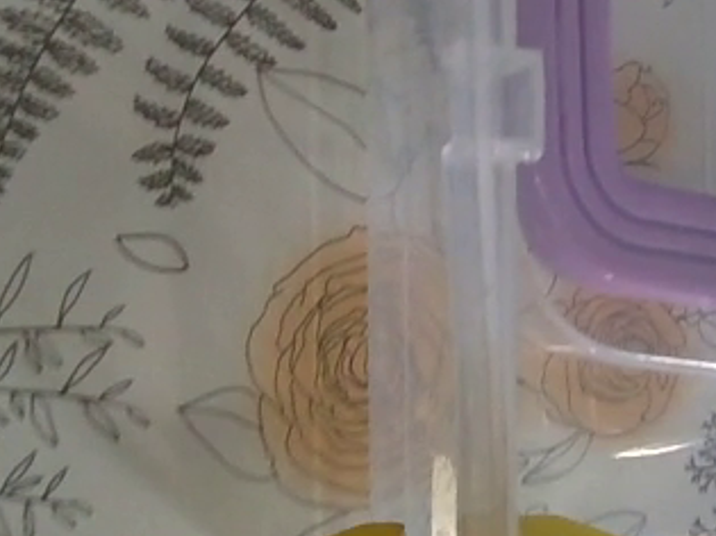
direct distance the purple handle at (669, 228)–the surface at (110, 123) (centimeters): 8.3
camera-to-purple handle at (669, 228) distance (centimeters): 13.4
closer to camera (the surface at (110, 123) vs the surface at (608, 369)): surface at (110, 123)
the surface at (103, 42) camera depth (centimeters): 11.4
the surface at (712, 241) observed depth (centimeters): 13.6
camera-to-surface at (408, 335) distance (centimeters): 12.9
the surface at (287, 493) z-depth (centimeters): 12.5
